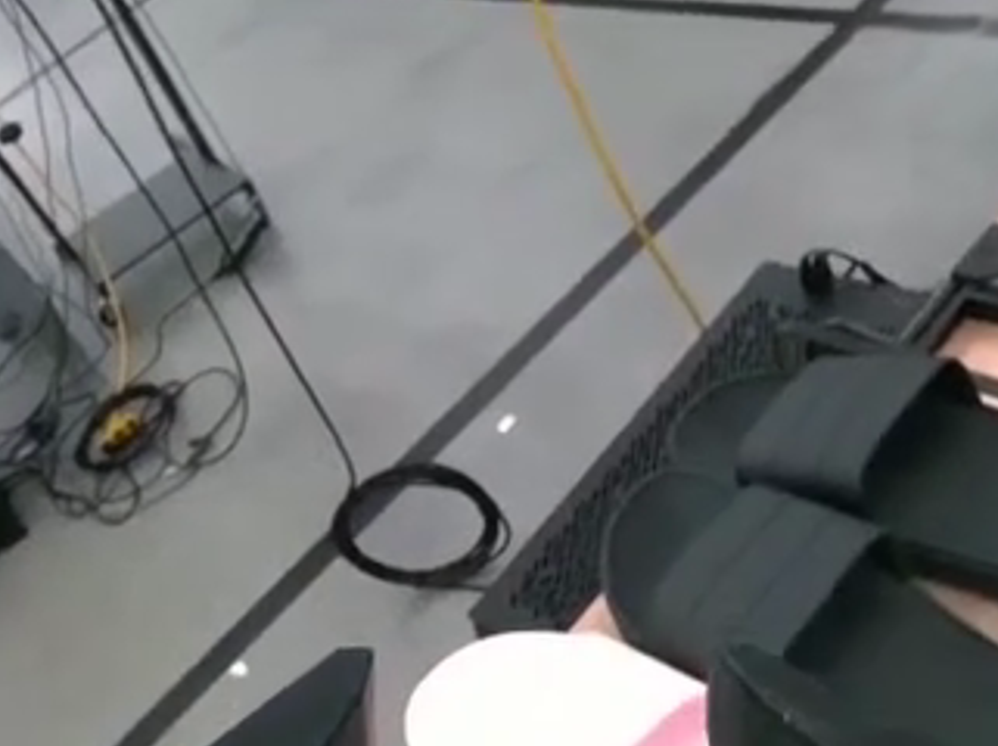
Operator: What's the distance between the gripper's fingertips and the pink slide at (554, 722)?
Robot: 0.301 m.
